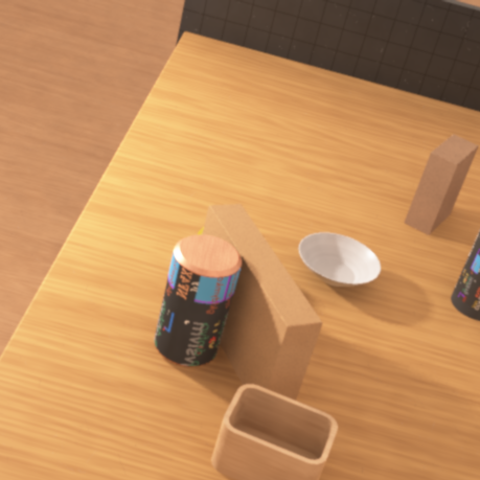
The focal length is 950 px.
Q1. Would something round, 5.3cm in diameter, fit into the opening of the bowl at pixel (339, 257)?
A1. yep

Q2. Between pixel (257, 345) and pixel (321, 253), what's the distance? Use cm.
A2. 26.9

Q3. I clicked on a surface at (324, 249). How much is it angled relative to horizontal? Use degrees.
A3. 41

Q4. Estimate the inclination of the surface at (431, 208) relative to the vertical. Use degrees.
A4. 0

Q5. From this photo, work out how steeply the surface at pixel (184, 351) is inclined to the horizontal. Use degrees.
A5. 90

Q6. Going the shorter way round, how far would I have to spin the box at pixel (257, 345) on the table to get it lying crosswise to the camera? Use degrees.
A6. 67

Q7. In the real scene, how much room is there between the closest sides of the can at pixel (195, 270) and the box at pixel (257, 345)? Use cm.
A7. 0.5

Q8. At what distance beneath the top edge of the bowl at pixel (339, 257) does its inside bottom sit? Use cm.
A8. 2.3

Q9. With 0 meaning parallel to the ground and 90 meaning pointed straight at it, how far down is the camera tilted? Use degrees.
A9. 33

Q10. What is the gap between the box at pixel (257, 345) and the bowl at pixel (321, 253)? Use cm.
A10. 10.0

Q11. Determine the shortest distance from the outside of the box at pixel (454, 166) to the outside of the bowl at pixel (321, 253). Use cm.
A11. 14.1

